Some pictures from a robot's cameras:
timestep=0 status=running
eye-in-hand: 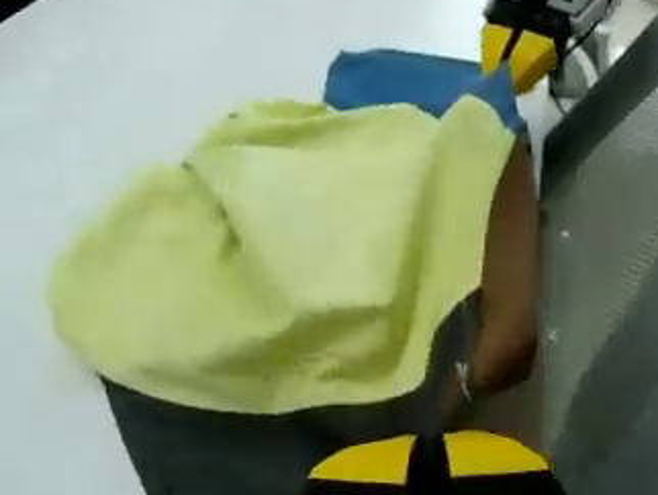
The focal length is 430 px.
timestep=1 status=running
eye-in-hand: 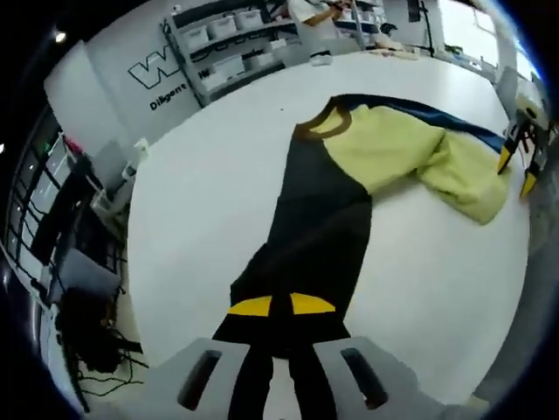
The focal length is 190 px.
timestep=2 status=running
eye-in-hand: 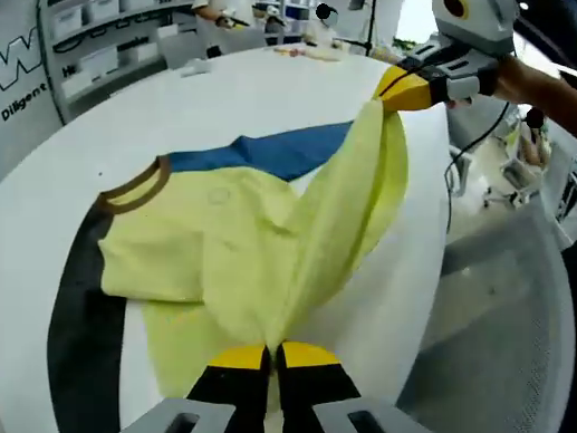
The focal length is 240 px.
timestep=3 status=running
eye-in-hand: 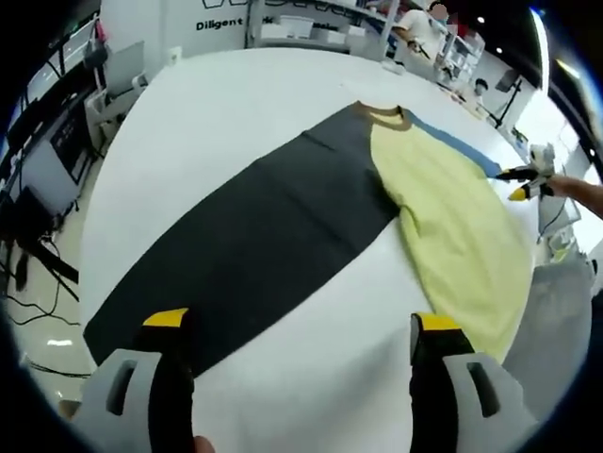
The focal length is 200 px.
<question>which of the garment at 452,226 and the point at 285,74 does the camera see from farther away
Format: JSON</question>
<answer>{"answer": "point at 285,74"}</answer>
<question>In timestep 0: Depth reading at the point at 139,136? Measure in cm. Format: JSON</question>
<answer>{"answer_cm": 34}</answer>
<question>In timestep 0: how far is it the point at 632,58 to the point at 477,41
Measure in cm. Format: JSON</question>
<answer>{"answer_cm": 23}</answer>
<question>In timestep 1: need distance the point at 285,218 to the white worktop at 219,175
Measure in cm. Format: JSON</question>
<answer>{"answer_cm": 18}</answer>
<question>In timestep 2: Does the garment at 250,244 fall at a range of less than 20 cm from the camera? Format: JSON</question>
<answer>{"answer": false}</answer>
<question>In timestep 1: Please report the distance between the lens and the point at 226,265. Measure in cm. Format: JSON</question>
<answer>{"answer_cm": 20}</answer>
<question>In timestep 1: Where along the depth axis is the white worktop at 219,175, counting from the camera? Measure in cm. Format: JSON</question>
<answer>{"answer_cm": 32}</answer>
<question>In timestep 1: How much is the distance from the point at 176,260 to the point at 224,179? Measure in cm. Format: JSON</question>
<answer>{"answer_cm": 16}</answer>
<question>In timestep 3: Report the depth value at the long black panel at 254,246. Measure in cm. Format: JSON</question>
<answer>{"answer_cm": 15}</answer>
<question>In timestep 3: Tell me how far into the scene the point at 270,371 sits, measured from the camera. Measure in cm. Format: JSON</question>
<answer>{"answer_cm": 10}</answer>
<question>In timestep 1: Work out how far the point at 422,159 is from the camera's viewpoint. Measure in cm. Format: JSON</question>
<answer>{"answer_cm": 17}</answer>
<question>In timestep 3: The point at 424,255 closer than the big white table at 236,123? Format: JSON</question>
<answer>{"answer": true}</answer>
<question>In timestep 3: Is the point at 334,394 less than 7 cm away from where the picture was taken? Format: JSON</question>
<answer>{"answer": false}</answer>
